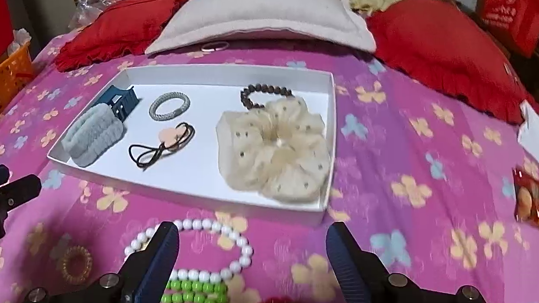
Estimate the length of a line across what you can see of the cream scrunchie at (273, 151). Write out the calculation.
Real span ≈ 10.2 cm
Edges: (218, 165), (325, 143)
Span in the image = √((325 - 218)² + (165 - 143)²) = 109 px
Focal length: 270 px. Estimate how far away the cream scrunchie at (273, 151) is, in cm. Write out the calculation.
Distance = focal length · real span / span in the image = 270 · 10.2 / 109 = 25.3 cm
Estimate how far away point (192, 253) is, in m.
0.22
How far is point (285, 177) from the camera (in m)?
0.23
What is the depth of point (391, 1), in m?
0.73
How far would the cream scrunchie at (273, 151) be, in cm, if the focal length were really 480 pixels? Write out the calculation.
Distance = focal length · real span / span in the image = 480 · 10.2 / 109 = 44.9 cm
